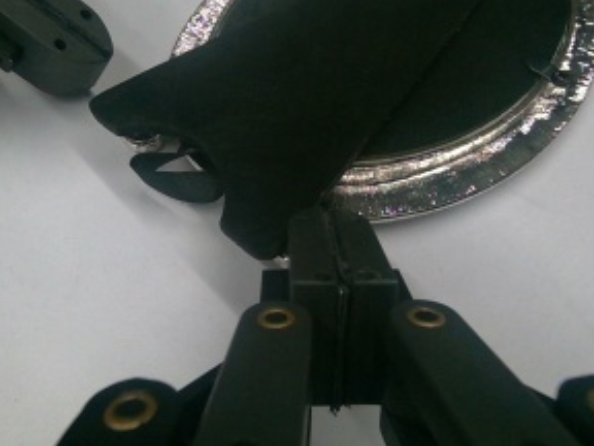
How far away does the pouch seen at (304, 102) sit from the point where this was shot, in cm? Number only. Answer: 12.6
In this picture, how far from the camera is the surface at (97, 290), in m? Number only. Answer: 0.110
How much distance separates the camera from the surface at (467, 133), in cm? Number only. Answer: 11.0
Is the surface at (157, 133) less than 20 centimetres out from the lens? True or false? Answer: True.
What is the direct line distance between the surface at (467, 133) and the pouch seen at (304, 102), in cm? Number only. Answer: 4.4
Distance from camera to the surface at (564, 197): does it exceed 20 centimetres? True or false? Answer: False.
